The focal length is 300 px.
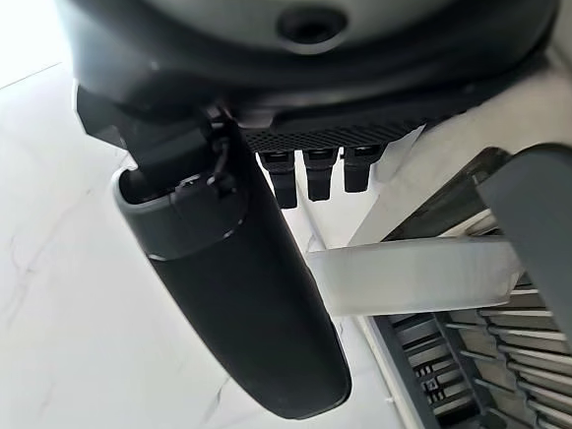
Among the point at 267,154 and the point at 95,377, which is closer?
the point at 267,154

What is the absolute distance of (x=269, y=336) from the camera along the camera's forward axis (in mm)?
72

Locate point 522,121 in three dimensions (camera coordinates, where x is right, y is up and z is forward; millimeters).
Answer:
(65, 26, 86)

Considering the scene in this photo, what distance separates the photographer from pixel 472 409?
0.306 m

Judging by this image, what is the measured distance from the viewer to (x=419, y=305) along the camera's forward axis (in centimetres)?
12.8

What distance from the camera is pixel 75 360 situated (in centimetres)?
48.7

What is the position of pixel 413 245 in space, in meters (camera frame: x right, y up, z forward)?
(0.053, -0.013, 0.125)

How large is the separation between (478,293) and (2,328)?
726 millimetres

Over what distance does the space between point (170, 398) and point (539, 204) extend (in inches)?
21.61

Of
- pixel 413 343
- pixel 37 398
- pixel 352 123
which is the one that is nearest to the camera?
pixel 352 123

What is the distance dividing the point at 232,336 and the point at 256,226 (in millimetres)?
28

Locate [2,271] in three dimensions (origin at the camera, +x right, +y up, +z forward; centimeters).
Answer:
(-53.6, -10.7, 54.1)

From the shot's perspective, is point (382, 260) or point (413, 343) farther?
point (413, 343)

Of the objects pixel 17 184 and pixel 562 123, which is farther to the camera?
pixel 17 184

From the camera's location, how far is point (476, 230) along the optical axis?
0.423 feet

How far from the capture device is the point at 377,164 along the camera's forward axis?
0.174 meters

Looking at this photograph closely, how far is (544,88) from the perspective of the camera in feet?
0.250

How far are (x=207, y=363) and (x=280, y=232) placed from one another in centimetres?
49.4

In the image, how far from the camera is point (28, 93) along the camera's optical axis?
64.9cm

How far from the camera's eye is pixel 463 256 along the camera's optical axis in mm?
123

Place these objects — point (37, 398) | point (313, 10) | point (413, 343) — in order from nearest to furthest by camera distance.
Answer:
point (313, 10), point (413, 343), point (37, 398)

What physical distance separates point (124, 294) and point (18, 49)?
59.0 cm

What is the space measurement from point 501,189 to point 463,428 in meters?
0.329
